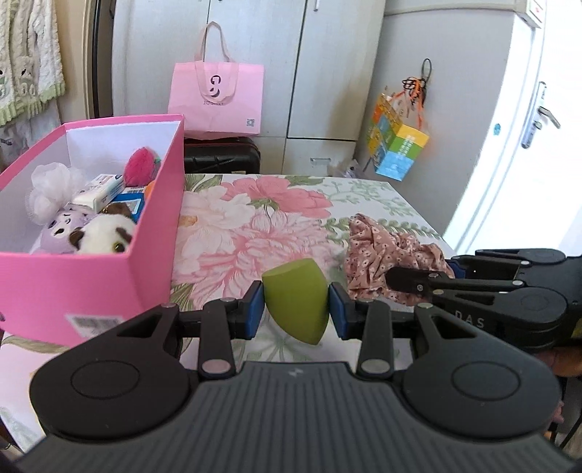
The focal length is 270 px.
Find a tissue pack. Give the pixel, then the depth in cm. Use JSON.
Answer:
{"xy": [99, 187], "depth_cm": 27.0}

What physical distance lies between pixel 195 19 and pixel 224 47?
16.3 cm

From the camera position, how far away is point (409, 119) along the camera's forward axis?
0.76 meters

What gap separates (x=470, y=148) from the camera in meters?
0.61

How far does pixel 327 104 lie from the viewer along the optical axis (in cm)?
106.7

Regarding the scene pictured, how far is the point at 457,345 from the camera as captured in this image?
0.06 meters

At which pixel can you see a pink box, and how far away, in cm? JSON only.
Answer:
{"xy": [90, 284], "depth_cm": 12.1}

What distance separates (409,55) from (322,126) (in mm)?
487

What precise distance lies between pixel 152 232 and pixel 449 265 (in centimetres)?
23.5

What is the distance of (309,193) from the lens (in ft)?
1.43

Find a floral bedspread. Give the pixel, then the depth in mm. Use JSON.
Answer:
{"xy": [254, 218], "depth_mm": 357}

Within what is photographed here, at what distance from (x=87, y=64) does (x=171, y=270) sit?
1.12m

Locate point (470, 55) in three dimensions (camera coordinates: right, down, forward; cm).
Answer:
(50.9, -48.8, 54.0)

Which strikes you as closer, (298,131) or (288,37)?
(288,37)

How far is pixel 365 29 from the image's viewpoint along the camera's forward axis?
2.921 ft

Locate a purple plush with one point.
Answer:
(59, 231)

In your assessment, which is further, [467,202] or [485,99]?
[467,202]

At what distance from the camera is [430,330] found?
0.241ft

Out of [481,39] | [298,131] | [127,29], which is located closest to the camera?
[481,39]

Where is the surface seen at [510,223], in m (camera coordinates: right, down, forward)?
(0.784, -0.007, 0.753)

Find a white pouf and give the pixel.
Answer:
(50, 189)

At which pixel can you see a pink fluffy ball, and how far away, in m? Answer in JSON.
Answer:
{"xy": [139, 169], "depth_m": 0.329}

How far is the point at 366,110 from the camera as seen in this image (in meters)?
1.13
